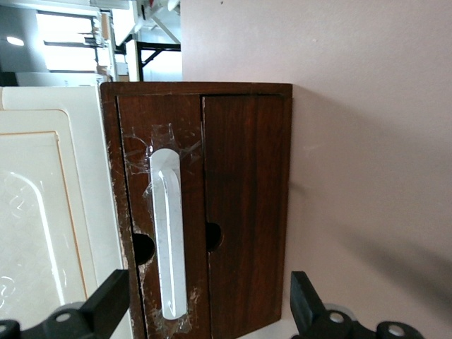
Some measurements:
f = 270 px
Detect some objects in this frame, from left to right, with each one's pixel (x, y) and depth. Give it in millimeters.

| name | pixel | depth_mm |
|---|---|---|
| white cabinet door | [59, 240] | 271 |
| dark brown wooden cabinet | [233, 138] | 307 |

